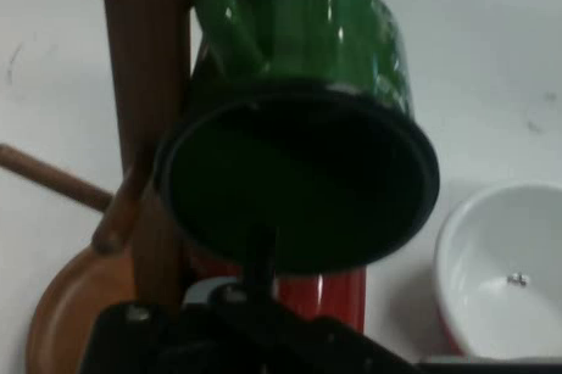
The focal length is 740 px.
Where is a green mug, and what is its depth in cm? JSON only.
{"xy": [299, 143], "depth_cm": 26.2}
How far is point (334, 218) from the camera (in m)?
0.260
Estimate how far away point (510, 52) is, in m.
0.642
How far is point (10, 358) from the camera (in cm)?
41.0
